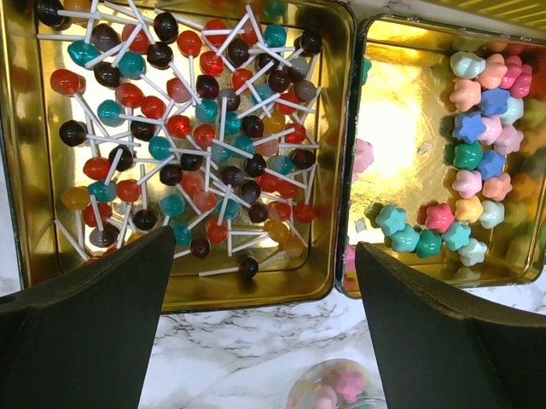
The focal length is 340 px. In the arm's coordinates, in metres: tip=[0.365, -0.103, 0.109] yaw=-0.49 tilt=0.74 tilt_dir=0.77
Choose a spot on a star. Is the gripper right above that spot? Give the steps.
Star: pixel (473, 253)
Going straight down, the gripper lands at: (233, 217)
Error right in the picture ≈ 0.199 m
Error up in the picture ≈ -0.041 m
Picture right, in the arm's axes = (cos(yaw), sin(yaw)) = (cos(-0.49), sin(-0.49)) = (0.882, -0.471)
Picture up, in the arm's axes = (-sin(yaw), cos(yaw)) = (0.471, 0.882)
Move = error right * picture right + error up * picture up = 0.199 * (0.882, -0.471) + (-0.041) * (0.471, 0.882) = (0.156, -0.130) m
New position = tip + move = (0.365, -0.103) + (0.156, -0.130) = (0.521, -0.233) m
Distance to move = sqrt(0.156^2 + (-0.130)^2) = 0.203 m
Lined up (within 0.02 m)? 0.203 >= 0.02, so no
